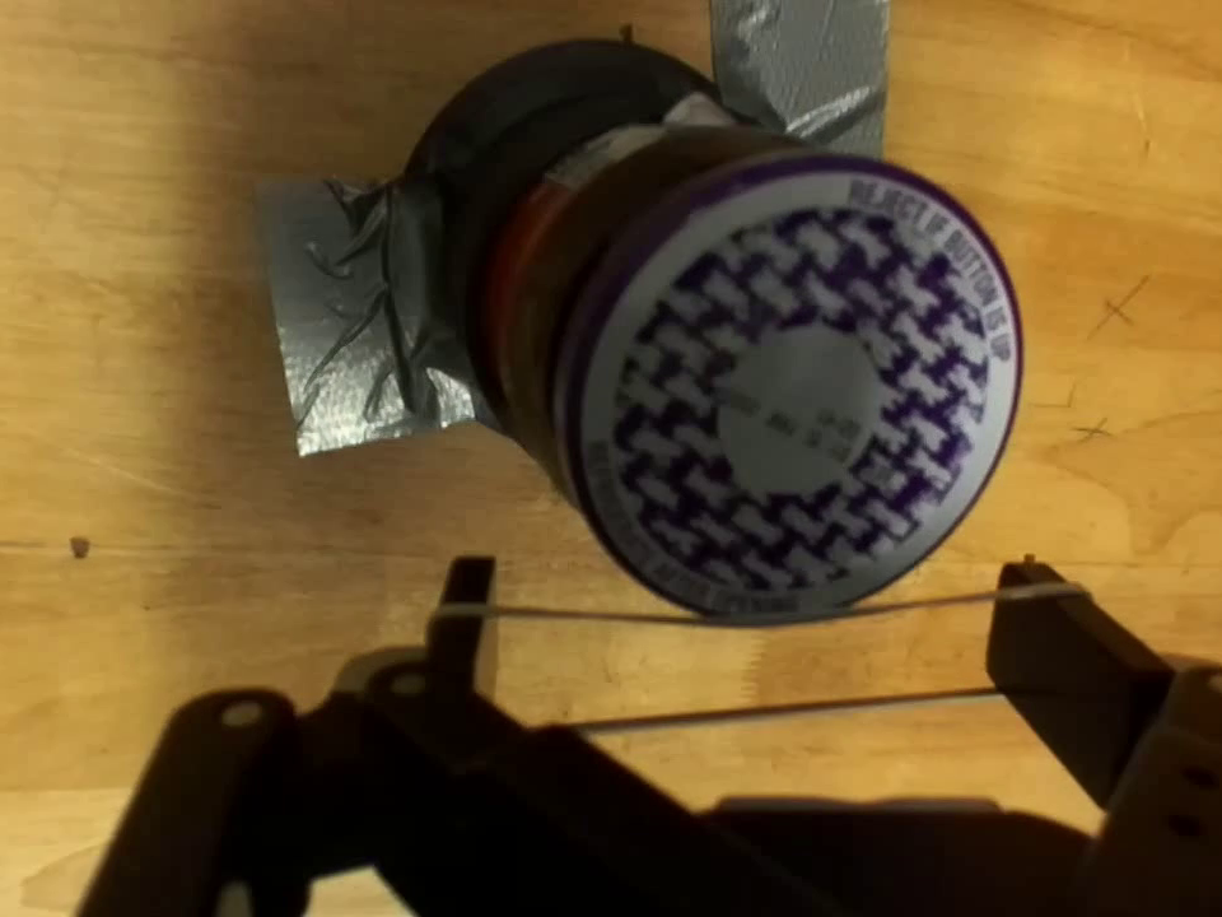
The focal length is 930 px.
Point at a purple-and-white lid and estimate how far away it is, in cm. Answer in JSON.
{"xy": [791, 352], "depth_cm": 12.1}
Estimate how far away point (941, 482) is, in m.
0.132
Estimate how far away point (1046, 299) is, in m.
0.284
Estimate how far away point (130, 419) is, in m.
0.248
